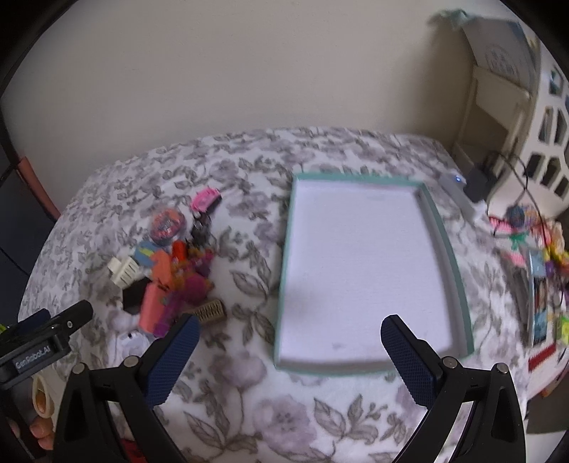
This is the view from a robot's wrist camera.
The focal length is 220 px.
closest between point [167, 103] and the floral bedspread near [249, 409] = The floral bedspread near [249, 409]
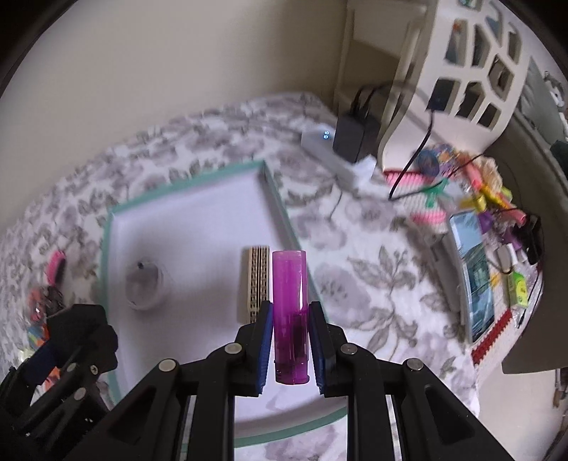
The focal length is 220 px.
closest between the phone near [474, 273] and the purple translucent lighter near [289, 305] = The purple translucent lighter
